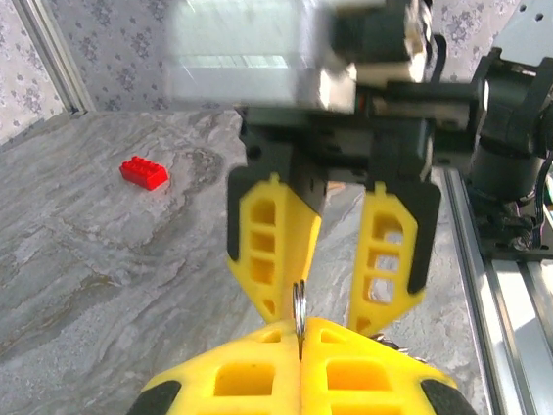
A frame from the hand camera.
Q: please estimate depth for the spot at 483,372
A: About 0.275 m
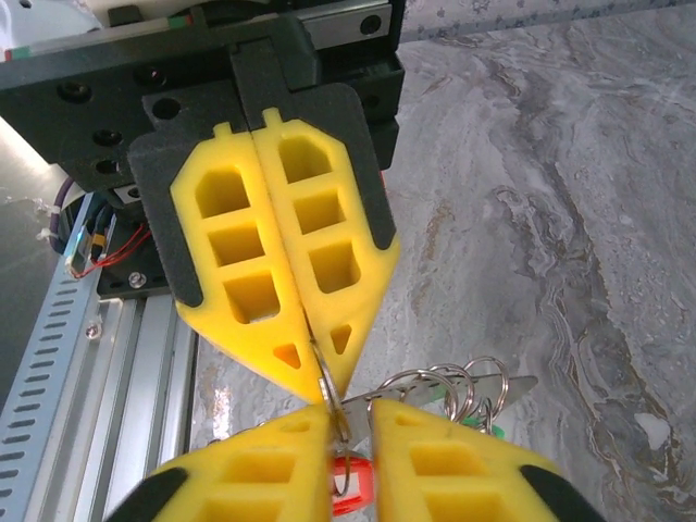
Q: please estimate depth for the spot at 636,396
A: About 0.273 m
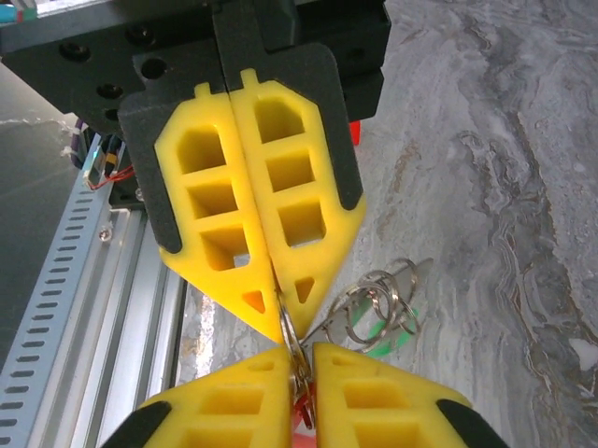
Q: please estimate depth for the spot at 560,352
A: About 0.254 m
